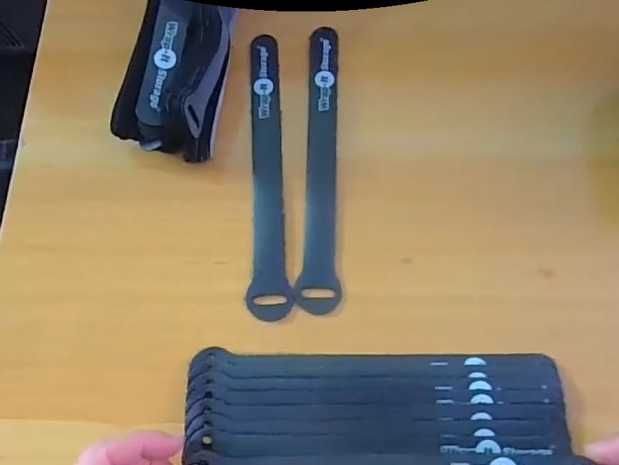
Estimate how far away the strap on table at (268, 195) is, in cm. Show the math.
Opposite edges: (270, 36), (268, 321)
Real size: about 18.9 cm
Apparent size = sqrt((270 - 268)^2 + (321 - 36)^2) = 285 px
Focal length: about 510 px
Depth = focal length * real size / apparent size = 510 * 18.9 / 285 = 33.8 cm
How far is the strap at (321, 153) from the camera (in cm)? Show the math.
Opposite edges: (318, 28), (318, 315)
Real size: about 19.0 cm
Apparent size = 315 - 28 = 287 px
Depth = focal length * real size / apparent size = 510 * 19.0 / 287 = 33.8 cm
